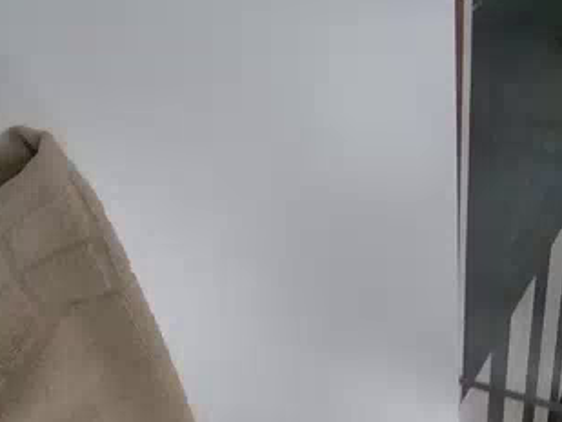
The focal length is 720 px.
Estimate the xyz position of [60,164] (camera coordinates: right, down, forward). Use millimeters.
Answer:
(-82, -17, 262)

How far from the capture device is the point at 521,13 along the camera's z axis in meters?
3.857

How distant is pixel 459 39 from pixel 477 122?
0.521 metres

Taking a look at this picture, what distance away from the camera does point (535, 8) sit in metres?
4.067

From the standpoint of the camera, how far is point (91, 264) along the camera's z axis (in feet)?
0.923

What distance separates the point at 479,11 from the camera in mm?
3329

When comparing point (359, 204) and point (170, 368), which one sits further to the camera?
point (359, 204)

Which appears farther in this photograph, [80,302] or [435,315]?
[435,315]

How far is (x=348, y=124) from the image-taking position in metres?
0.476

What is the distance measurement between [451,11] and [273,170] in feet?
0.870

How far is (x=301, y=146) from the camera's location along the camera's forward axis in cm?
43.1

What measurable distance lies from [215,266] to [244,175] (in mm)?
51

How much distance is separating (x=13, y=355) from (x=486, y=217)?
3.887 meters

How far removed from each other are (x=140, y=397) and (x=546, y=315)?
589.8 centimetres

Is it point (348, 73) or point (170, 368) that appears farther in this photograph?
point (348, 73)

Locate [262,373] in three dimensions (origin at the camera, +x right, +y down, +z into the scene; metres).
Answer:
(-0.012, 0.100, 0.435)

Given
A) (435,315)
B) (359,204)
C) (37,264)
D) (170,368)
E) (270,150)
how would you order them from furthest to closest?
1. (435,315)
2. (359,204)
3. (270,150)
4. (170,368)
5. (37,264)

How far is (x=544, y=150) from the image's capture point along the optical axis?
4.784 meters

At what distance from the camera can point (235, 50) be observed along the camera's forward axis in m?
0.360

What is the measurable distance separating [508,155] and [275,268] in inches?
152.42

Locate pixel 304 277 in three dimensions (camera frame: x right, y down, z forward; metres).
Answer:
(0.014, 0.043, 0.459)

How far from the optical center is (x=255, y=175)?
39.3 cm

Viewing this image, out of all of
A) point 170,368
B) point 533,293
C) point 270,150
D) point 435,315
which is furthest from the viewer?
point 533,293
